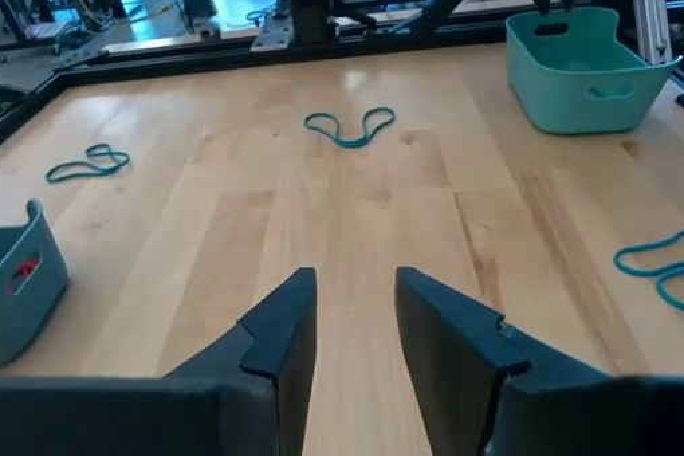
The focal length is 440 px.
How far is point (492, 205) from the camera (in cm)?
31.3
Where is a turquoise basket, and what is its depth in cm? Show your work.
Pixel: (585, 85)
Opposite edges: (507, 70), (672, 70)
Size in the image = 672 − 507 = 165 px
Physical size ≈ 13.3 cm
Distance = focal length × physical size ÷ size in the image = 440 × 13.3 ÷ 165 = 35.5 cm
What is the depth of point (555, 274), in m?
0.259
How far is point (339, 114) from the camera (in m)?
0.449
